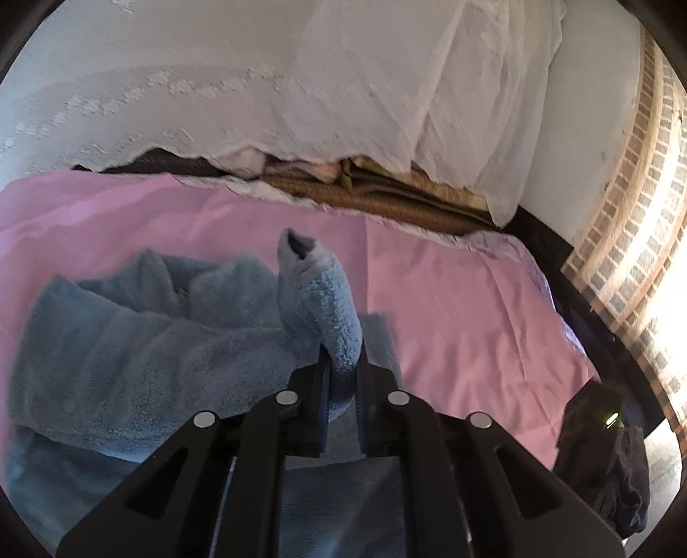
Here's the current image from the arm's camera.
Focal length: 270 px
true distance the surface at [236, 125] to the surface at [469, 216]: 61.5 cm
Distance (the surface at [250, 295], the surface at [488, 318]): 33.4 cm
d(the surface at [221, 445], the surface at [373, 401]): 4.8 cm
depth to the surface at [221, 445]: 5.9 cm
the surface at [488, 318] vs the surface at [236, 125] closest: the surface at [488, 318]
